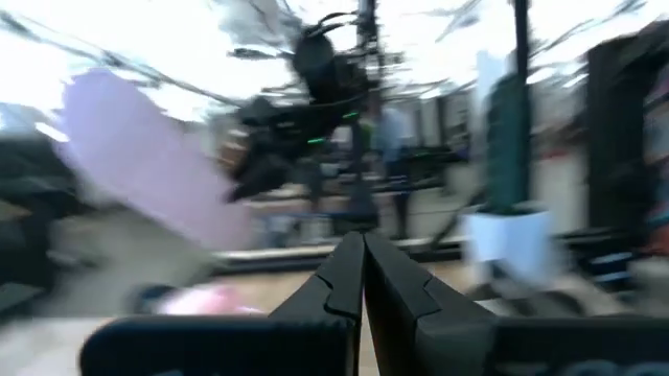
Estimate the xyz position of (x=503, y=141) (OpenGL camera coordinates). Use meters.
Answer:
(0.278, 0.083, -0.561)

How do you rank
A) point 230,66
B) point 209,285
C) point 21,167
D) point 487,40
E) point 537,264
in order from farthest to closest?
point 230,66 → point 487,40 → point 21,167 → point 209,285 → point 537,264

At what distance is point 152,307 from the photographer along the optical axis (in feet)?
2.068

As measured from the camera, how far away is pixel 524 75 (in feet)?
2.030

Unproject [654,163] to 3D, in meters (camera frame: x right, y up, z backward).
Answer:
(0.658, 0.058, -0.693)

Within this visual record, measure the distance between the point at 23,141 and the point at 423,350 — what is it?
4496 mm

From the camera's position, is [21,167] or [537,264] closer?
[537,264]

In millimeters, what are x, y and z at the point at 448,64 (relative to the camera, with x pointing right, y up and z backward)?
(1370, 1553, -4114)

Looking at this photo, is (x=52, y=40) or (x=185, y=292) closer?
(x=185, y=292)

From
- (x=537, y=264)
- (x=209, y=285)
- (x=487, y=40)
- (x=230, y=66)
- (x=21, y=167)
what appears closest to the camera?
(x=537, y=264)

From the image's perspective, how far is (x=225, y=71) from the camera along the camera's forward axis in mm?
4631

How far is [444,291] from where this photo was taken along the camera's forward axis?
6.6 cm

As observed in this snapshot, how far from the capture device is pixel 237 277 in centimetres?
79.3

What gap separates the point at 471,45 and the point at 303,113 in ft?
14.014

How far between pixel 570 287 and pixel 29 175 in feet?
14.431

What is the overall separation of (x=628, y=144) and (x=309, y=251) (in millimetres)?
777

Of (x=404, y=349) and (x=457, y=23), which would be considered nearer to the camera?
(x=404, y=349)

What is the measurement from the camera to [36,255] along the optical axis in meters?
2.898

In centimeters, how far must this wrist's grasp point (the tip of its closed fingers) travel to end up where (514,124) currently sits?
53.7

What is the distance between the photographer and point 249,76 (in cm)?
473.2

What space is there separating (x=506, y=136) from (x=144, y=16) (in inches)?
191.07

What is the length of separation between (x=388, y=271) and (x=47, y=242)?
3992 mm

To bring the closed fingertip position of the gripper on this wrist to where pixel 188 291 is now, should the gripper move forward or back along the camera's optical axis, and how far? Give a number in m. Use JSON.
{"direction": "forward", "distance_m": 0.493}

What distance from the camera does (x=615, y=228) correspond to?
769 mm

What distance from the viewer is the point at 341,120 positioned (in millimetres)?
442

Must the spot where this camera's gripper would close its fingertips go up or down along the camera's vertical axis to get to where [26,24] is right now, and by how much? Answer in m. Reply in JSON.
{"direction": "up", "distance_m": 1.614}

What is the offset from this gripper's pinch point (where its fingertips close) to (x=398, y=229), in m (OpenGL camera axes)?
(0.134, -0.069, -0.677)
